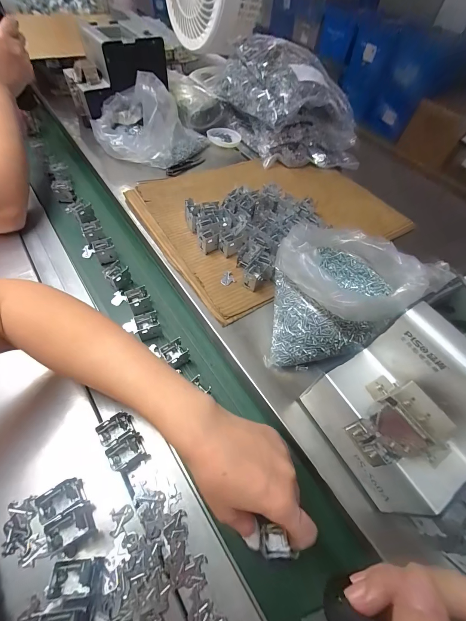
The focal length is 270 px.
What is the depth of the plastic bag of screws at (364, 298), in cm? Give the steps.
Endpoints: (274, 277), (455, 277)
Actual size ≈ 22.2 cm
Apparent size = 455 − 274 = 181 px
Distance = focal length × actual size ÷ apparent size = 270 × 22.2 ÷ 181 = 33.1 cm
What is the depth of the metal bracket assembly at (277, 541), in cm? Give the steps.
Endpoints: (260, 552), (298, 552)
Actual size ≈ 3.4 cm
Apparent size = 298 − 260 = 38 px
Distance = focal length × actual size ÷ apparent size = 270 × 3.4 ÷ 38 = 24.2 cm
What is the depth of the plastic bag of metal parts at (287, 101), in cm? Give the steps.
Endpoints: (220, 99), (347, 99)
Actual size ≈ 26.9 cm
Apparent size = 347 − 220 = 127 px
Distance = focal length × actual size ÷ apparent size = 270 × 26.9 ÷ 127 = 57.2 cm
